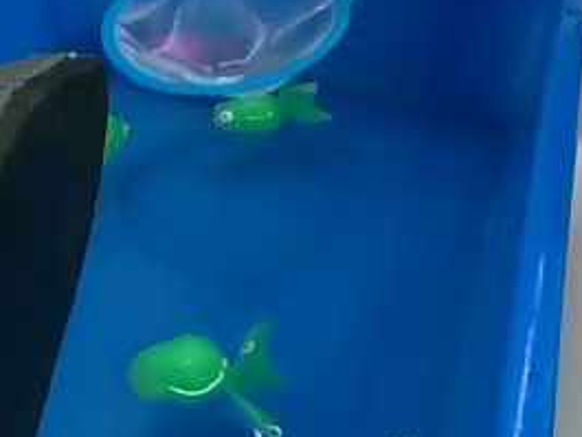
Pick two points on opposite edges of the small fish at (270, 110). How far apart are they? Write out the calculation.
Actual size ≈ 3.8 cm
Opposite edges: (214, 120), (316, 103)
Size in the image = √((316 - 214)² + (120 - 103)²) = 103 px
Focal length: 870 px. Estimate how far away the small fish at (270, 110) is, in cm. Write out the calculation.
Distance from the camera = focal length · actual size / size in the image = 870 · 3.8 / 103 = 32.1 cm
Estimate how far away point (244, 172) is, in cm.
29.9
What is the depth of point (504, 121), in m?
0.307
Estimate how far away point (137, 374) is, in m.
0.222
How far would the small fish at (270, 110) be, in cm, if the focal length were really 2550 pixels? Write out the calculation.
Distance from the camera = focal length · actual size / size in the image = 2550 · 3.8 / 103 = 94.1 cm
